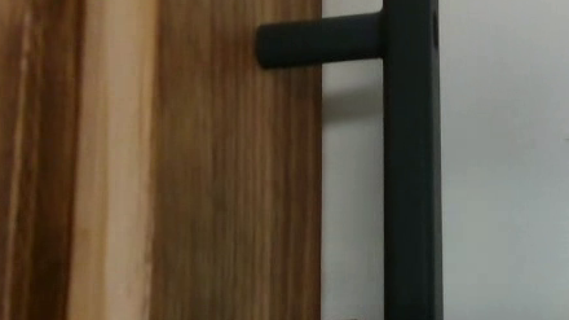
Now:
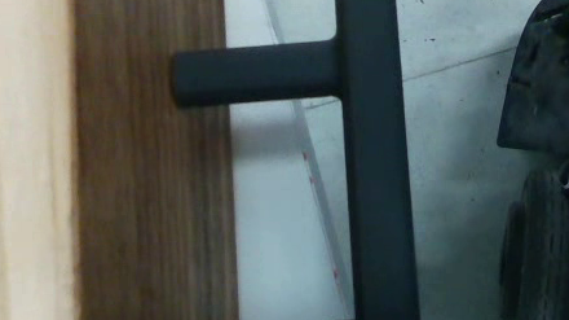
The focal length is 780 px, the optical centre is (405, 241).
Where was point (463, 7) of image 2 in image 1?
out of view
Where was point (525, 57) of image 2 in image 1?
out of view
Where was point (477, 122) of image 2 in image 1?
out of view
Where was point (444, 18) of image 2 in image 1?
out of view
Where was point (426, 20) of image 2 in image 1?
out of view
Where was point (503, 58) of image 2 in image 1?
out of view
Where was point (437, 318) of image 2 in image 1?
out of view
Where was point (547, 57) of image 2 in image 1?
out of view
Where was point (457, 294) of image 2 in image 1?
out of view
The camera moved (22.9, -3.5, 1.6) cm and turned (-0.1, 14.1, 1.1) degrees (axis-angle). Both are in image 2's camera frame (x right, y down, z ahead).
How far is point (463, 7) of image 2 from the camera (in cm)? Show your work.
Same point in image 1: out of view, so can't triangulate
Estimated depth ≈ 82.0 cm
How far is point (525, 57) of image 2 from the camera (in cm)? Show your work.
Same point in image 1: out of view, so can't triangulate
Estimated depth ≈ 66.8 cm
